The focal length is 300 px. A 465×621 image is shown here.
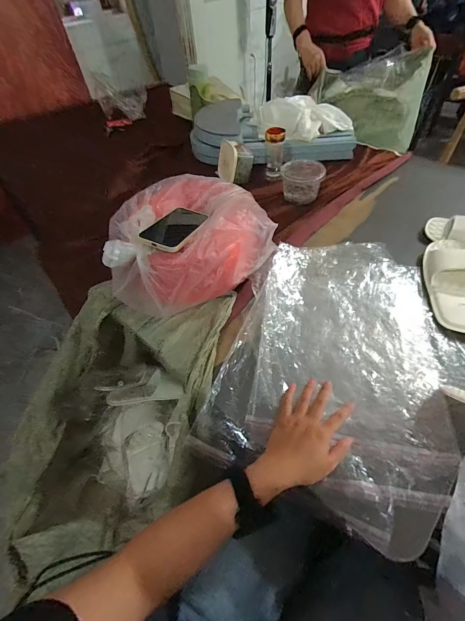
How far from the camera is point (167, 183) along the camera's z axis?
0.635 meters

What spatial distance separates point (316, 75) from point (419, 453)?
132.4 centimetres

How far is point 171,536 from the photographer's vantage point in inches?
13.67

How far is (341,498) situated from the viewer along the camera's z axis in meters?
0.392

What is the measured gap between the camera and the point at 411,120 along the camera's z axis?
1043mm

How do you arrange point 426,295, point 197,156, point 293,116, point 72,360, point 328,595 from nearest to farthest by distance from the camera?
1. point 328,595
2. point 426,295
3. point 72,360
4. point 293,116
5. point 197,156

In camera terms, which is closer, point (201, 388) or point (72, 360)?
point (201, 388)

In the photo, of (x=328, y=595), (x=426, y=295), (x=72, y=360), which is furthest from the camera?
(x=72, y=360)

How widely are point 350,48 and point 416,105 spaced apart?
350 mm

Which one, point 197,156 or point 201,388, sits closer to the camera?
point 201,388

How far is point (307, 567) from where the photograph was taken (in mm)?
462

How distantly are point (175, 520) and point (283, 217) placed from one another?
0.636 meters

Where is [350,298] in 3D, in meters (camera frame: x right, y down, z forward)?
(0.230, -0.023, 0.578)

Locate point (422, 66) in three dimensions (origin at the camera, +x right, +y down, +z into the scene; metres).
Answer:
(0.654, -0.839, 1.019)

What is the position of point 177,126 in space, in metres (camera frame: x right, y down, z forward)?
(-0.238, -0.794, 1.283)

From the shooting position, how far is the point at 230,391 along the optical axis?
1.596 feet

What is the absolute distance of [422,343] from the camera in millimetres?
514

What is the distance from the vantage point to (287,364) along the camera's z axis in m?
0.513

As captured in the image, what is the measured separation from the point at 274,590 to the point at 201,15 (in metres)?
2.241

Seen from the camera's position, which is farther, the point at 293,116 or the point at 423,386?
the point at 293,116

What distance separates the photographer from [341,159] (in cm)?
91.0

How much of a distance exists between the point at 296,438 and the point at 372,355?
20.3 centimetres

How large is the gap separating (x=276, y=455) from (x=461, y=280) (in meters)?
0.483
